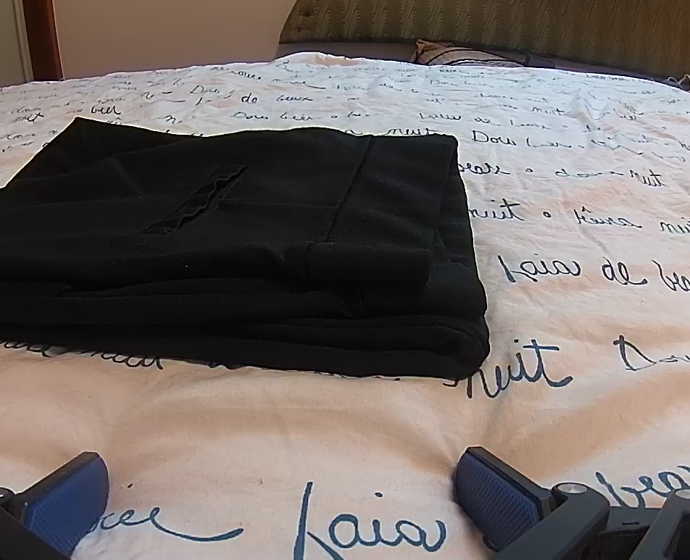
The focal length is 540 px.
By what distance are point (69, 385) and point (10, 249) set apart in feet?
0.213

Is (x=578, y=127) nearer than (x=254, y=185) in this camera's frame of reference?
No

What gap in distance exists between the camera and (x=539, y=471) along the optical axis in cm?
13.3

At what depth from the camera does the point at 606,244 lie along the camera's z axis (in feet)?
0.803

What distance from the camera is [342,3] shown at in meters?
1.354

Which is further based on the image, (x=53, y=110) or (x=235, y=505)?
(x=53, y=110)

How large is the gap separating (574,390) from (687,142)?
1.439 ft

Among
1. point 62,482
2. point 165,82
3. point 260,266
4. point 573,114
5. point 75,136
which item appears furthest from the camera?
point 165,82

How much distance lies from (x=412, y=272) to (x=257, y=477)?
79mm

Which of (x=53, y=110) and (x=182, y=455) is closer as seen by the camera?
(x=182, y=455)

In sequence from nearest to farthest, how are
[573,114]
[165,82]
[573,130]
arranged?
1. [573,130]
2. [573,114]
3. [165,82]

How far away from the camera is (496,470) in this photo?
0.377 feet

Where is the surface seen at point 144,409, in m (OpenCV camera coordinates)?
(-0.058, 0.037, 0.146)

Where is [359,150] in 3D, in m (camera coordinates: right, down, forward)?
(0.007, -0.062, 0.255)

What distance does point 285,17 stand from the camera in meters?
1.412

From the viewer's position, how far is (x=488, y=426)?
0.489 ft

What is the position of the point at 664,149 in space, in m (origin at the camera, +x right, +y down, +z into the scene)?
(0.285, -0.121, 0.412)

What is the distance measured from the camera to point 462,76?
2.174 feet

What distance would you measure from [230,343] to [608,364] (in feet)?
0.411

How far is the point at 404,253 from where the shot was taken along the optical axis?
17.2cm

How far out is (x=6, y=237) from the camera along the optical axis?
194mm

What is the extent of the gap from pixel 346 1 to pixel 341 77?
2.987ft

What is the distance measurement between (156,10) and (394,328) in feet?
5.214
